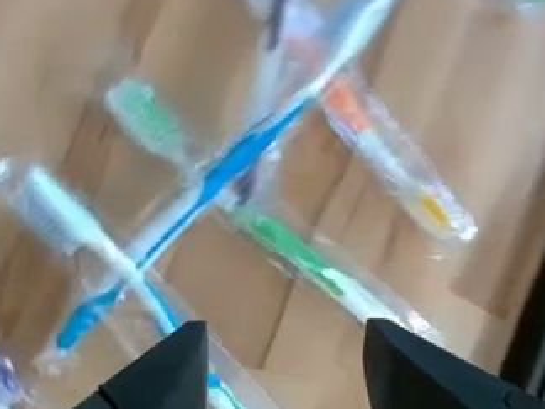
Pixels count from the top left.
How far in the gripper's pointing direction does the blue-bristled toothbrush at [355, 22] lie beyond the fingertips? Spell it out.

thirteen centimetres

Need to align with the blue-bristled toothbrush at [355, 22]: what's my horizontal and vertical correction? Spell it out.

three centimetres right, seven centimetres up

